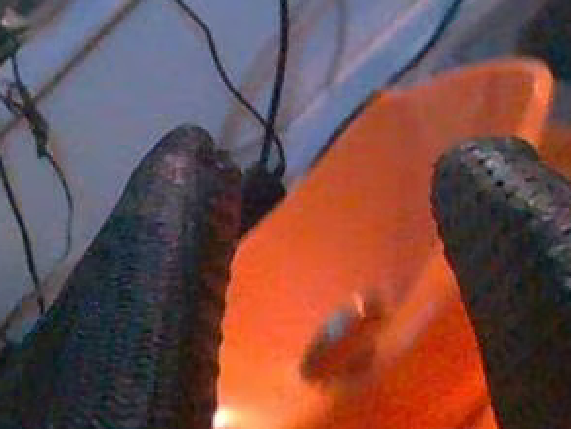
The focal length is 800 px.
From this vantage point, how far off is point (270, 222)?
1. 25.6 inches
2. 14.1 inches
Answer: 2.
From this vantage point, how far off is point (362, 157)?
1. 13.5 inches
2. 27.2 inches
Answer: 1.
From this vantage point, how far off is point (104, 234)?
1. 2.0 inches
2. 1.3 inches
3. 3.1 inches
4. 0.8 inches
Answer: 3.
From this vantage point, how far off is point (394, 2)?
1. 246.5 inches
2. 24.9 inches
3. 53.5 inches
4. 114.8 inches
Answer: 2.
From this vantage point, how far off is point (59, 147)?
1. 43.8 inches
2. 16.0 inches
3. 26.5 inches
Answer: 3.
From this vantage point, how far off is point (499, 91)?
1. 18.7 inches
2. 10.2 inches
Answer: 2.
